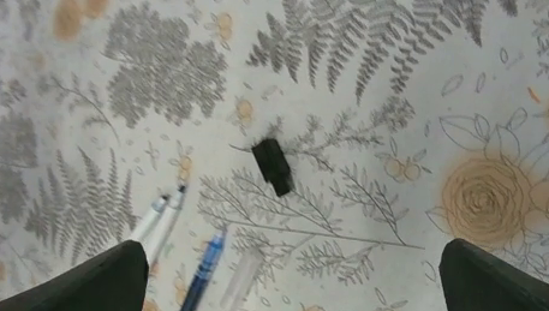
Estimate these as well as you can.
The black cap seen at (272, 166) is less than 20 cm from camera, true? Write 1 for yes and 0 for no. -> 0
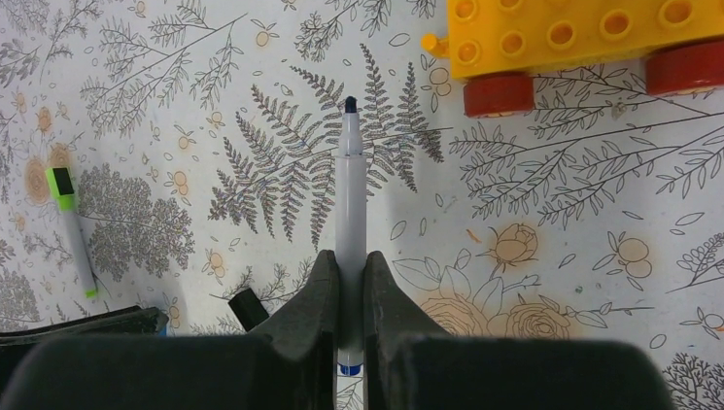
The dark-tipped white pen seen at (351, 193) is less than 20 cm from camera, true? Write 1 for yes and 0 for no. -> 1
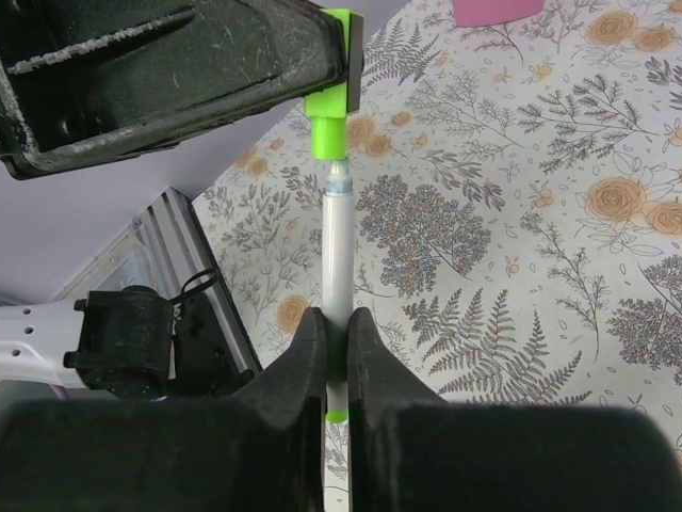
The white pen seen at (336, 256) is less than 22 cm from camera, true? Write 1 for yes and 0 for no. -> 1
